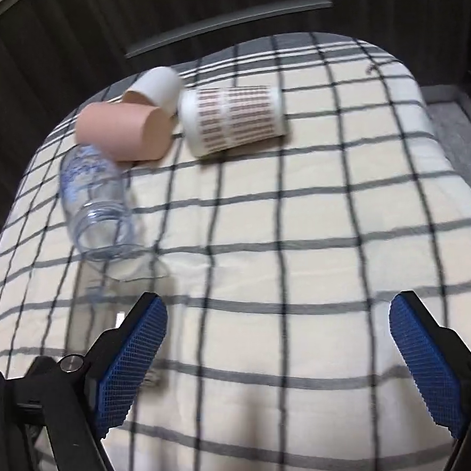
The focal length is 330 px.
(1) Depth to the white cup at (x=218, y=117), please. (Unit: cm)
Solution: about 28.4 centimetres
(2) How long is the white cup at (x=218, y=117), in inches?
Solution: about 3.7 inches
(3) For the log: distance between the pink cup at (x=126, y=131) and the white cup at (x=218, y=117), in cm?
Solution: about 10.5 centimetres
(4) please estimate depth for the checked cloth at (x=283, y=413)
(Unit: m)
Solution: about 0.175 metres
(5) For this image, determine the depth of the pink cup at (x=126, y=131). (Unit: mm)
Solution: about 307 millimetres
